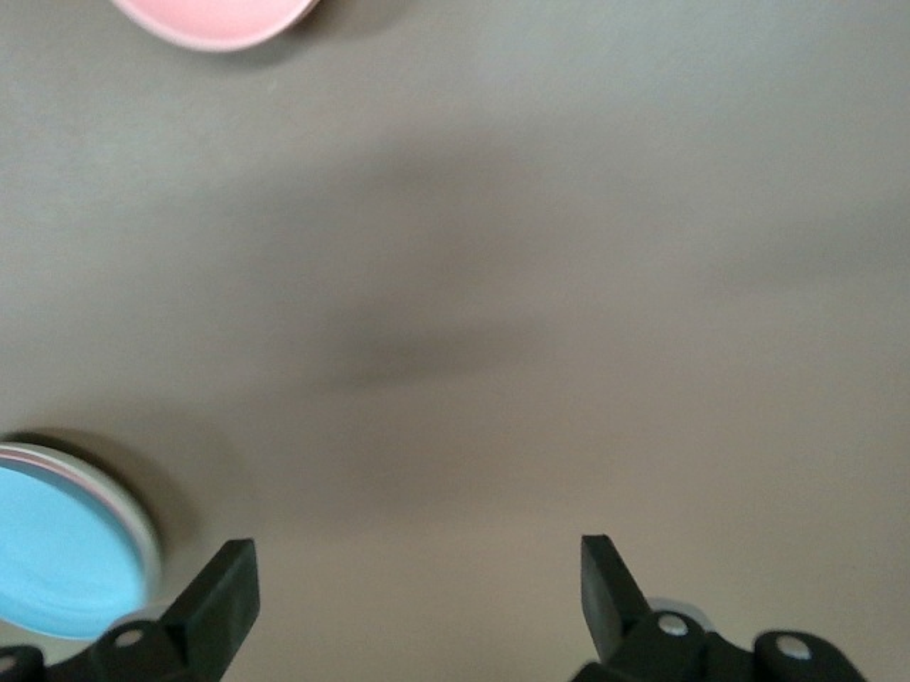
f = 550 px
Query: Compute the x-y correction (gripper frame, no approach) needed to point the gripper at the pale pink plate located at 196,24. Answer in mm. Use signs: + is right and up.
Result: [-127, 213]
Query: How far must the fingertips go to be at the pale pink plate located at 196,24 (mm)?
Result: 291
